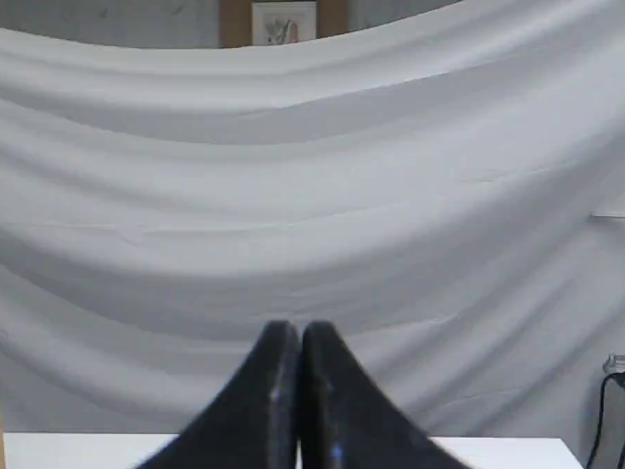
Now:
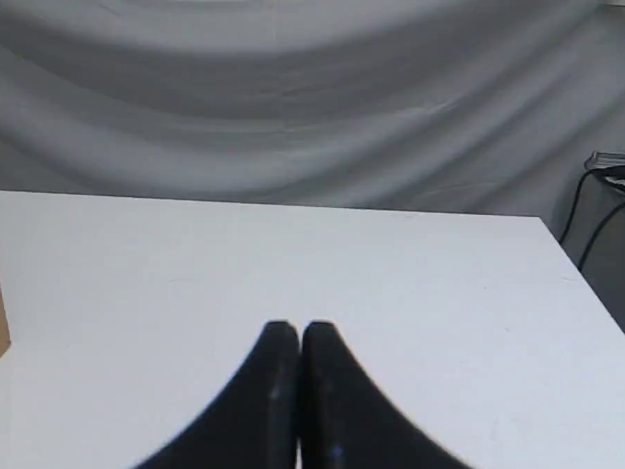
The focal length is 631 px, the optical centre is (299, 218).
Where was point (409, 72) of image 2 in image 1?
[416, 284]
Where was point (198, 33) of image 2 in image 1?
[214, 257]
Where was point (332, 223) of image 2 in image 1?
hidden
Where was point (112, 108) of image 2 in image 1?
[131, 331]
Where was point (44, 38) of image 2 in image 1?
[71, 270]
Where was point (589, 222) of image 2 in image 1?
[619, 430]
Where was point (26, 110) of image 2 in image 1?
[48, 338]
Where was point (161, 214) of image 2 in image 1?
hidden
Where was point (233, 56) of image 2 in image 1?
[247, 276]
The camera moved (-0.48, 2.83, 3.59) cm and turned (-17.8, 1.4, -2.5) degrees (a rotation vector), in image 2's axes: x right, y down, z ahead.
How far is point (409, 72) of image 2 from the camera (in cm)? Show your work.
In image 1: (416, 284)
Lens distortion: small
Without the rotation = (416, 284) rotated by (17.8, -1.4, 2.5) degrees = (403, 91)
Shift in y = 91 − 72 = 19 px
Pixels from centre = 91 − 218 = -127 px
Depth = (focal length × move down − pixels from centre × move ahead) / shift = (631 × 2.83 − (-127) × 3.59) / 19 = (1785.73 − (-455.93)) / 19 = 2241.66 / 19 = 118.0 cm
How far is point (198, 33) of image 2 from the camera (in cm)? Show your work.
In image 1: (214, 257)
Lens distortion: small
Without the rotation = (214, 257) rotated by (17.8, -1.4, 2.5) degrees = (198, 53)
Shift in y = 53 − 33 = 20 px
Pixels from centre = 53 − 218 = -165 px
Depth = (focal length × move down − pixels from centre × move ahead) / shift = (631 × 2.83 − (-165) × 3.59) / 20 = (1785.73 − (-592.35)) / 20 = 2378.08 / 20 = 118.9 cm
